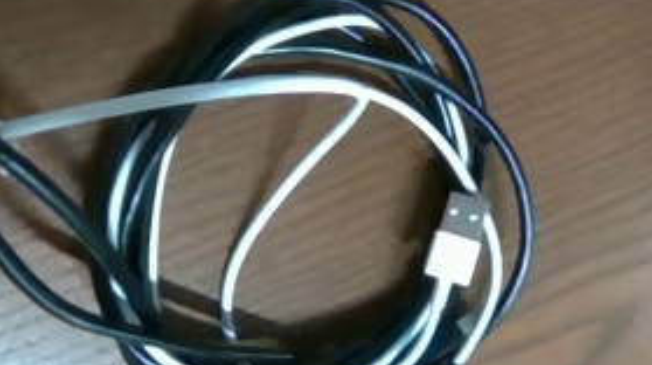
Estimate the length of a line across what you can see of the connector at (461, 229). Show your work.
Actual span ~ 2.7 cm
Endpoints: (444, 282), (473, 195)
Span in the image = sqrt((473 - 444)**2 + (282 - 195)**2) = 92 px
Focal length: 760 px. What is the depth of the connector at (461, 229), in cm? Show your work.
Distance = focal length * actual span / span in the image = 760 * 2.7 / 92 = 22.3 cm
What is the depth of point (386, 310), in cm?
23.7
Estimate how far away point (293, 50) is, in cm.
20.4
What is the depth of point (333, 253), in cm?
22.5
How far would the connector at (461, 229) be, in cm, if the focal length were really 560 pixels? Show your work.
Distance = focal length * actual span / span in the image = 560 * 2.7 / 92 = 16.4 cm
